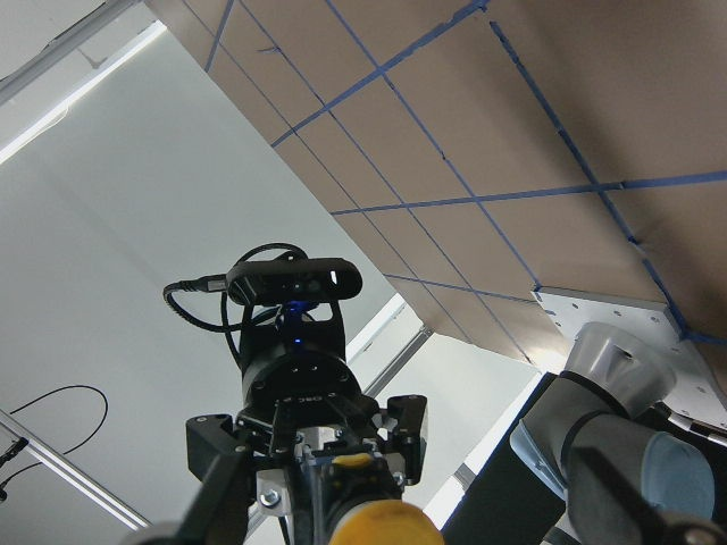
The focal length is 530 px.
the spot at pixel 333,352 distance to camera = 0.33 metres.
farther one between the spot at pixel 628,179 and the spot at pixel 623,52 = The spot at pixel 628,179.
depth of the spot at pixel 318,183 = 1.35 metres.
farthest of the spot at pixel 306,177 and the spot at pixel 215,187 = The spot at pixel 215,187.
the spot at pixel 142,428 z distance from camera = 2.30 metres.
